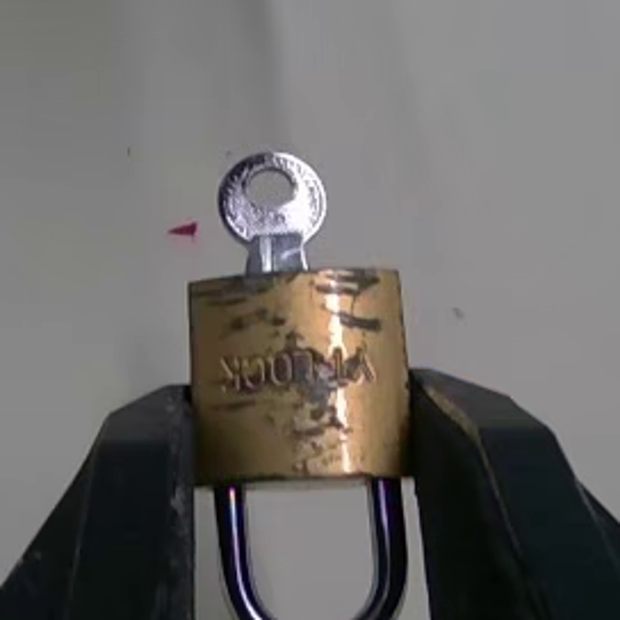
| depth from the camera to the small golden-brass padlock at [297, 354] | 9.2 centimetres. |
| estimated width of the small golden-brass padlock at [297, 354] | 2.3 centimetres. |
